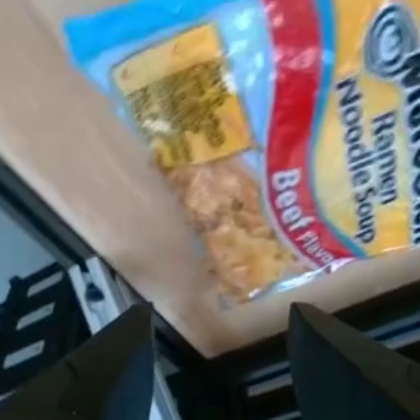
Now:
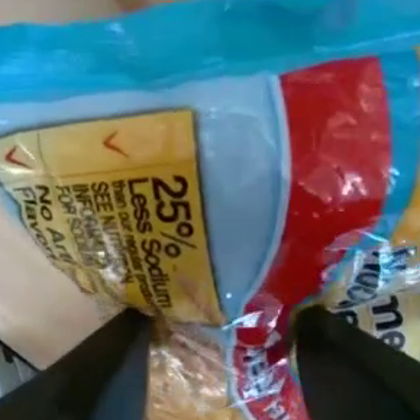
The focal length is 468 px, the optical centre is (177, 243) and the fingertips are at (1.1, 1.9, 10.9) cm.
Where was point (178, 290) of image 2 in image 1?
[227, 127]
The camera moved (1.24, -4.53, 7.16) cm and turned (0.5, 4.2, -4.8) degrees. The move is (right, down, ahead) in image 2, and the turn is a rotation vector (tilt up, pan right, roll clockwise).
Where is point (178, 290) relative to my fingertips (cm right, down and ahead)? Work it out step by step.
In image 1: (227, 127)
Lens distortion: small
With the camera's turn undone = (227, 127) rotated by (-0.5, -4.2, 4.8) degrees = (202, 135)
Shift in y = 135 - 290 = -155 px
Pixels from centre = 135 - 243 = -108 px
Depth = (focal length * move down - pixels from centre * move ahead) / shift = (468 * (-4.53) - (-108) * 7.16) / (-155) = (-2120.04 - (-773.28)) / (-155) = -1346.76 / (-155) = 8.7 cm
Right of the camera = (x - centre x) * depth / focal length = (178 - 177) * 8.7 / 468 = 0.0 cm
Down from the camera = (y - centre y) * depth / focal length = (290 - 243) * 8.7 / 468 = 0.9 cm
Offset = (right, down, depth) - fingertips = (0.0, 0.9, 8.7) - (1.1, 1.9, 10.9) = (-1.1, -1.0, -2.2) cm
Between the fingers? maybe
